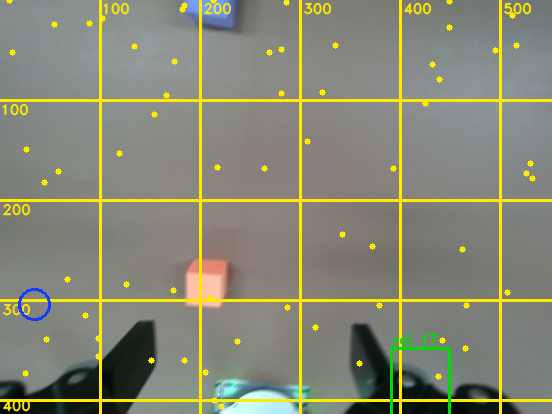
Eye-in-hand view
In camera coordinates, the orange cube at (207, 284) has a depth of 22.3 in.
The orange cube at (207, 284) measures 2.7 in across.
